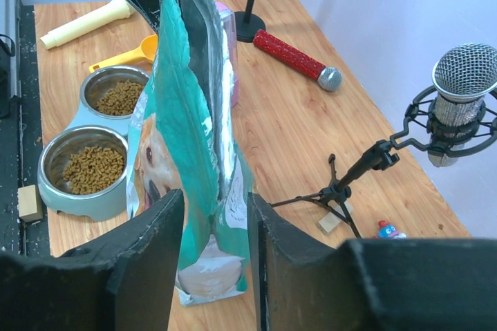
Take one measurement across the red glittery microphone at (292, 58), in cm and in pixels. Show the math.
Physical span ~ 23.3 cm
Endpoints: (253, 38), (340, 84)
Apparent span = sqrt((340 - 253)**2 + (84 - 38)**2) = 98 px
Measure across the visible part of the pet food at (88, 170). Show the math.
Physical span ~ 9.4 cm
Endpoints: (68, 181), (121, 154)
Apparent span = sqrt((121 - 68)**2 + (181 - 154)**2) = 59 px
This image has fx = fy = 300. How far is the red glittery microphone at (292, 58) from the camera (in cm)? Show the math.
Distance = focal length * physical span / apparent span = 300 * 23.3 / 98 = 71.3 cm
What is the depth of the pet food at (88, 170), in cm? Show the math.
Distance = focal length * physical span / apparent span = 300 * 9.4 / 59 = 47.8 cm
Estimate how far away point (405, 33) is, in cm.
59.0
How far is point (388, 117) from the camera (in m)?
0.67
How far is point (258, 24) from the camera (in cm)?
75.6
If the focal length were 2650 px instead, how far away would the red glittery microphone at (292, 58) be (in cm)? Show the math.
Distance = focal length * physical span / apparent span = 2650 * 23.3 / 98 = 630.1 cm
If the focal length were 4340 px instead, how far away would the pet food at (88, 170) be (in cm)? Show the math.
Distance = focal length * physical span / apparent span = 4340 * 9.4 / 59 = 691.5 cm
